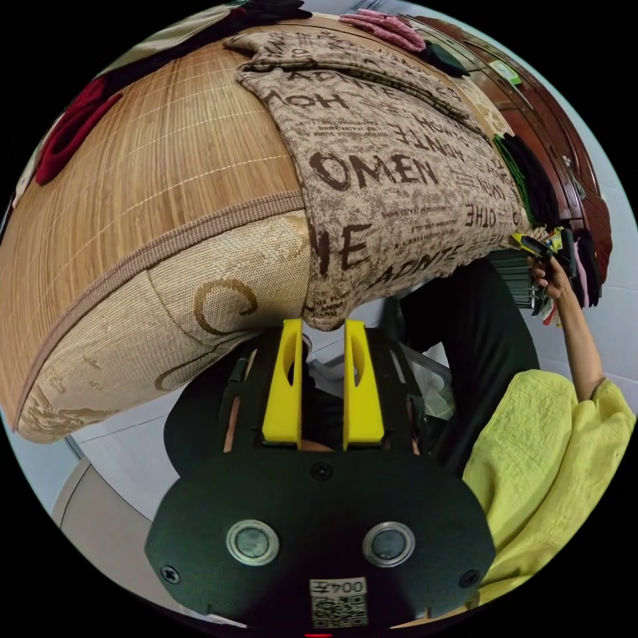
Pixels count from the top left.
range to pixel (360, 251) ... 18.9 cm
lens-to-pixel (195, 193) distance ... 13.2 cm
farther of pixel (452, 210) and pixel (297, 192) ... pixel (452, 210)
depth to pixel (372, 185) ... 18.1 cm
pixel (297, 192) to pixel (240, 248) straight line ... 8.3 cm
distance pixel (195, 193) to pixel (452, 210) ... 36.6 cm
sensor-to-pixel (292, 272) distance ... 18.1 cm
